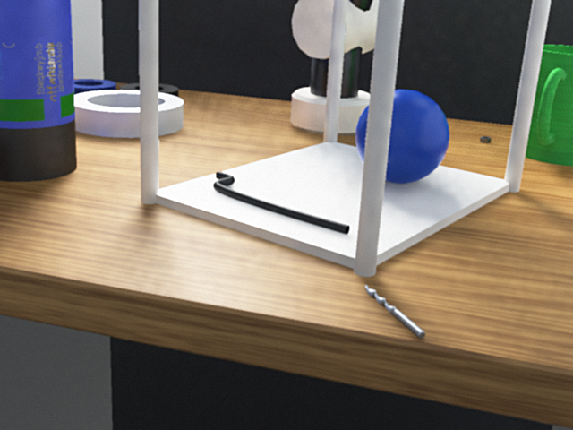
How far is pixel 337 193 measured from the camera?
541mm

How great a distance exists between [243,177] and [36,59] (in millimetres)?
170

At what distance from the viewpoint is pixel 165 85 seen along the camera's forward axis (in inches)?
33.61

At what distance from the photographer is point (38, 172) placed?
0.55 metres

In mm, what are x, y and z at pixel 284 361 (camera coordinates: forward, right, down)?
(373, -1, 73)

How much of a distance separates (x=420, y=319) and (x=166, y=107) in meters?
0.41

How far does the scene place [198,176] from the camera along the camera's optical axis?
1.930 ft

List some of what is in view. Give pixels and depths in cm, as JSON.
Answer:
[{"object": "mug", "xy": [560, 121], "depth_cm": 67.3}]

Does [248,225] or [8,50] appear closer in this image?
[248,225]

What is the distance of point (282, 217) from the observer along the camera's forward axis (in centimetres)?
48.7

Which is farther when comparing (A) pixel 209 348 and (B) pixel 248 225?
(B) pixel 248 225

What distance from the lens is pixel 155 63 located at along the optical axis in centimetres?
48.8

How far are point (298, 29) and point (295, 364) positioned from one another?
1.466ft

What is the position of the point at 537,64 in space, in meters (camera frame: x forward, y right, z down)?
(0.562, 0.189, -0.113)

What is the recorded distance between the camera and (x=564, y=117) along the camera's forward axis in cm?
67.1

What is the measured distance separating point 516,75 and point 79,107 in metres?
0.61

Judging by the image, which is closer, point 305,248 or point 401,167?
point 305,248

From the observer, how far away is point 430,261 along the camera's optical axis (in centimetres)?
44.8
